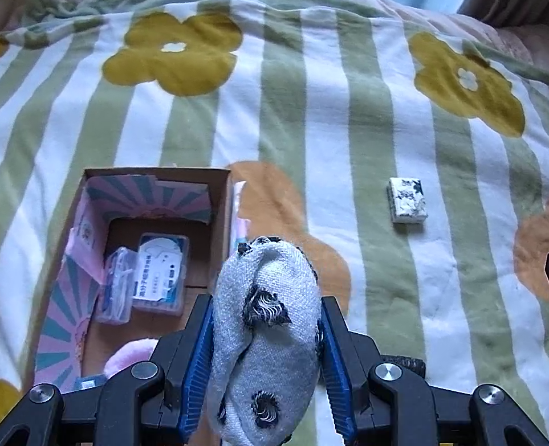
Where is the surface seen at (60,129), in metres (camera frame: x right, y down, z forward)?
(-0.335, -0.146, 0.462)

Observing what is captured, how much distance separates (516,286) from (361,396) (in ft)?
1.599

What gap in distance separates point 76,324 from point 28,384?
99 mm

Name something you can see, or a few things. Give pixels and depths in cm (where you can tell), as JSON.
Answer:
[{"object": "small white patterned box", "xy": [407, 200], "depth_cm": 45.2}, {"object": "flowered striped blanket", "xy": [324, 107], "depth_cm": 51.7}, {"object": "open cardboard box", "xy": [219, 233]}]

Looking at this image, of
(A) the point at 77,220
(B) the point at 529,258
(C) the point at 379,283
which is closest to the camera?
(A) the point at 77,220

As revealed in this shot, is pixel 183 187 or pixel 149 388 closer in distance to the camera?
pixel 149 388

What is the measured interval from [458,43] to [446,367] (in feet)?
2.151

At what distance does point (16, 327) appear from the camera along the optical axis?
32.6cm

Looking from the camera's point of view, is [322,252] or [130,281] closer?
[130,281]

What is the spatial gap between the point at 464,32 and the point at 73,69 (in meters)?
0.859

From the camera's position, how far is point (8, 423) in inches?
1.98

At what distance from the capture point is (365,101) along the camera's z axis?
20.25 inches

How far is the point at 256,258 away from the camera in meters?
0.103

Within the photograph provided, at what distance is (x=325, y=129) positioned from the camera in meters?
0.515

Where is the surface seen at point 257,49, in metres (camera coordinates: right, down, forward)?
(-0.030, -0.314, 0.581)

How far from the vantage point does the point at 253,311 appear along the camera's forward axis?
9.4 centimetres

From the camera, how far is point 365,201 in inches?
18.57

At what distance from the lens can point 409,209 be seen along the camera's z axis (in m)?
0.446
